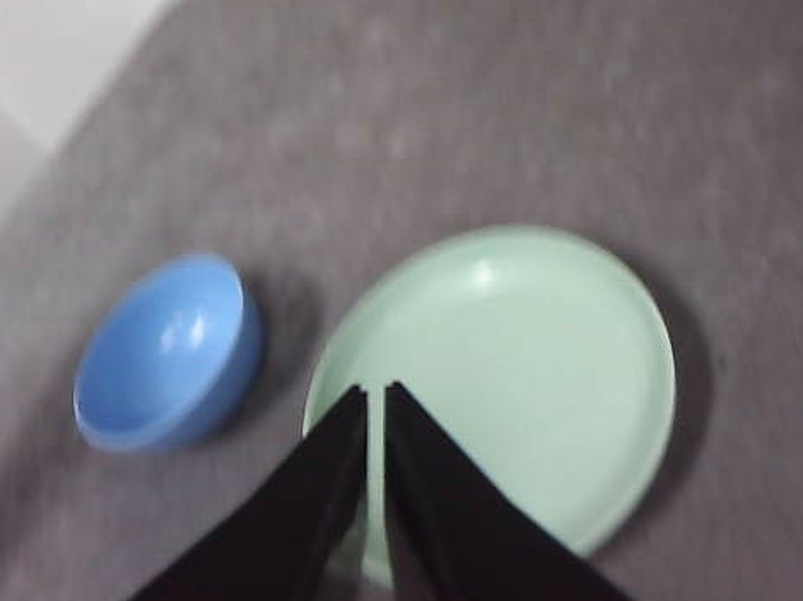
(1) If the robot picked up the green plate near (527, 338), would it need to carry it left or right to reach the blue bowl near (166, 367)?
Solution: left
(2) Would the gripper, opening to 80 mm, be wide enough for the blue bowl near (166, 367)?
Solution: no
